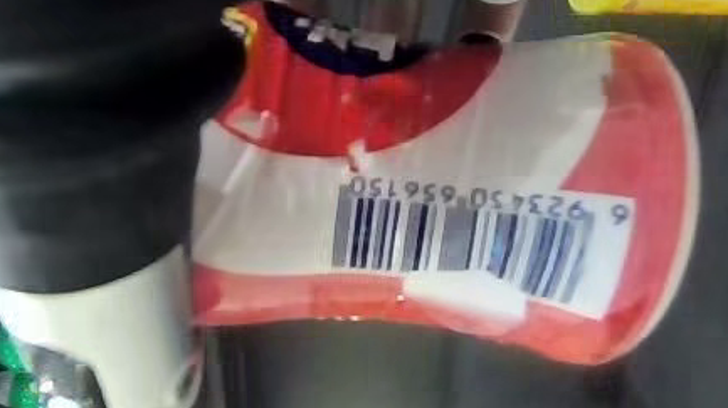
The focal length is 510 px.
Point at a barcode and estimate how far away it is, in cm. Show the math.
Position in the image: (384, 234)
Endpoints: (334, 241), (588, 250)
Span in pixels = √((588 − 334)² + (250 − 241)²) = 254 px
Actual span ≈ 4.1 cm
Depth = focal length × actual span / span in pixels = 510 × 4.1 / 254 = 8.2 cm
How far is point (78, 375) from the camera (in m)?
0.074
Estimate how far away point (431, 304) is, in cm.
9.4
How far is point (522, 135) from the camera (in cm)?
8.9
